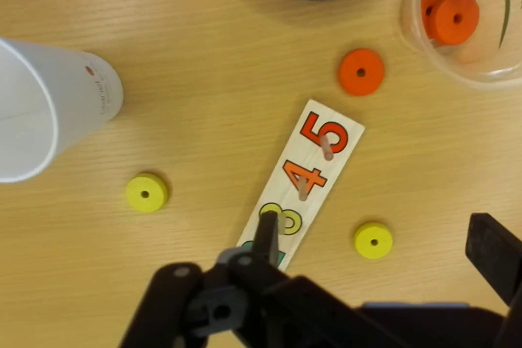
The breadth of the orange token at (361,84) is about 39 mm.
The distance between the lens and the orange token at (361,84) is 291 mm.
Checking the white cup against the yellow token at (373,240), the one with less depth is the white cup.
